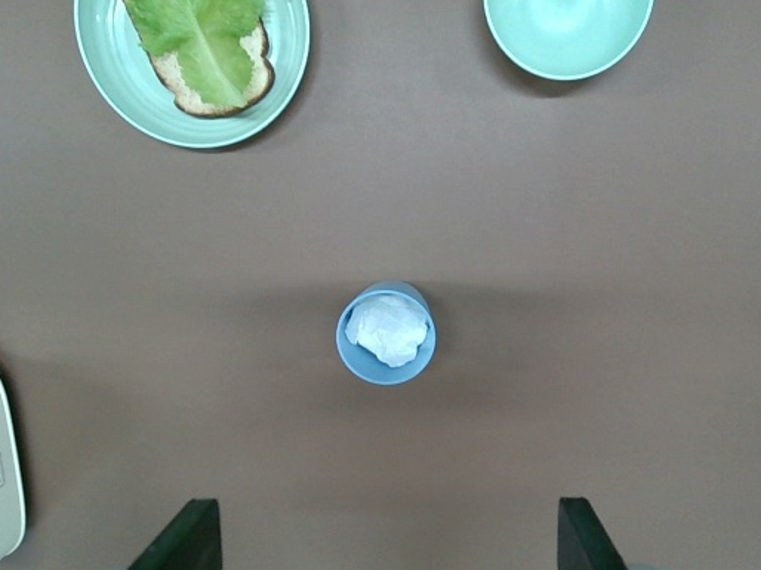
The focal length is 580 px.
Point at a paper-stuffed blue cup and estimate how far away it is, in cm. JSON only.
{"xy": [387, 324], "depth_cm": 49.3}
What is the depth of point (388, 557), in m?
0.617
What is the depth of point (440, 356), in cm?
56.9
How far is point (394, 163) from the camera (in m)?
0.530
